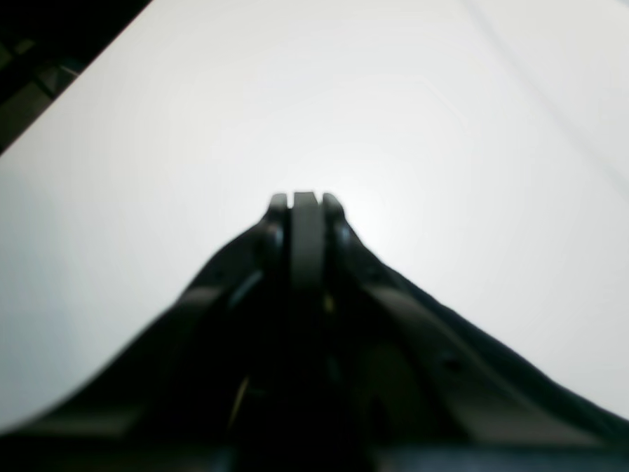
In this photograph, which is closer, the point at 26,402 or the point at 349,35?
the point at 26,402

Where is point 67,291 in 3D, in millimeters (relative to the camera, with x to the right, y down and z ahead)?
(-137, 31, 203)

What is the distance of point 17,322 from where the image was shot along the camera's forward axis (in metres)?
0.194

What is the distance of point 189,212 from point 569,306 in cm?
24.1

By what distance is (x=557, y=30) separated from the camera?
33.2 centimetres

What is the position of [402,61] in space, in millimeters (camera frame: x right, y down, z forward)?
(67, -134, 298)

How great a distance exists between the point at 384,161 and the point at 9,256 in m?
0.235

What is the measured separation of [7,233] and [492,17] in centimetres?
38.8

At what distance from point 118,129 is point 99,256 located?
8.5 cm

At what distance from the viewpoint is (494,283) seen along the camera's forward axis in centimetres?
24.0

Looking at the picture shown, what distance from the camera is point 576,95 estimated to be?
31.2 centimetres

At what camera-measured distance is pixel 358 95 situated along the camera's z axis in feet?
0.919

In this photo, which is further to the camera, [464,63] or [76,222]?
[464,63]

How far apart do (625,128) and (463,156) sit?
14.3 cm

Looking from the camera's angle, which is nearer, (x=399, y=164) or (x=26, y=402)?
(x=26, y=402)

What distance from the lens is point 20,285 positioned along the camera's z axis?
20.0 cm

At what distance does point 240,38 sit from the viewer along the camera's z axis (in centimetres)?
27.7

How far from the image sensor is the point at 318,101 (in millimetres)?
272

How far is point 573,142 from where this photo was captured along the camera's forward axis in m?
0.294

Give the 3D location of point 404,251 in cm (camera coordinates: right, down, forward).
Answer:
(5.5, 1.0, 23.9)

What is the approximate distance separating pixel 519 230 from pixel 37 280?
0.965ft
